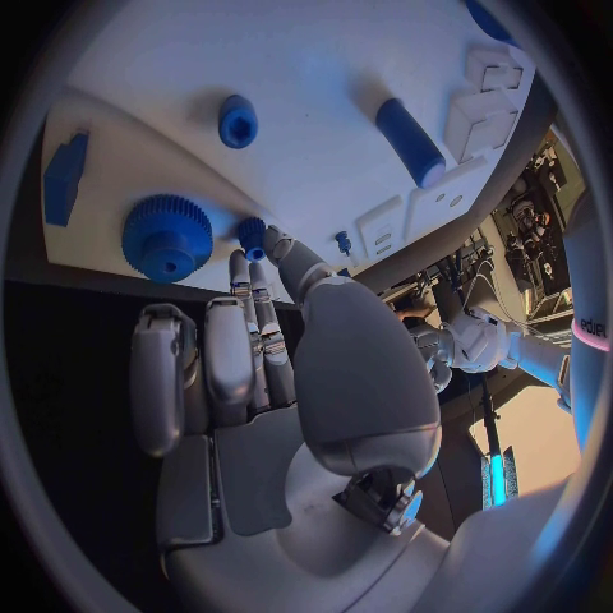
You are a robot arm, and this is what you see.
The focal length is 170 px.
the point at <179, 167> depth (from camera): 6.3cm
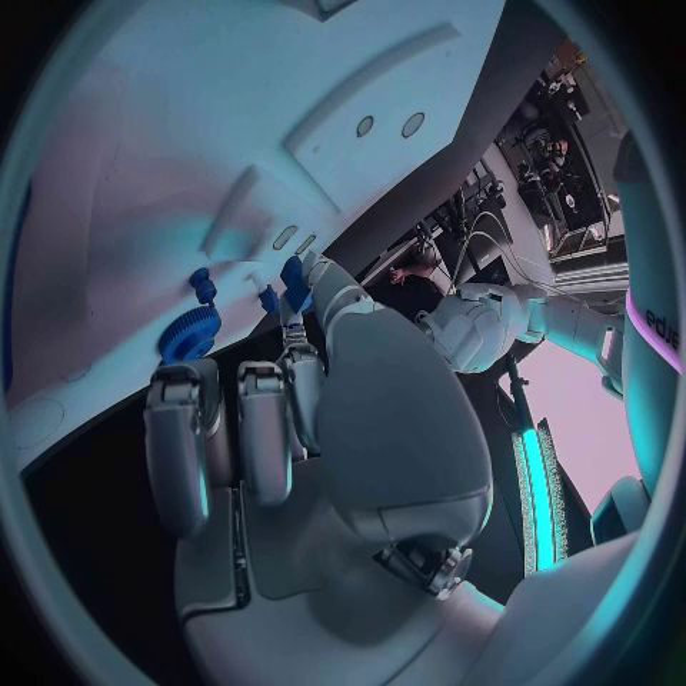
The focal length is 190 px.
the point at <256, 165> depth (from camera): 7.5cm
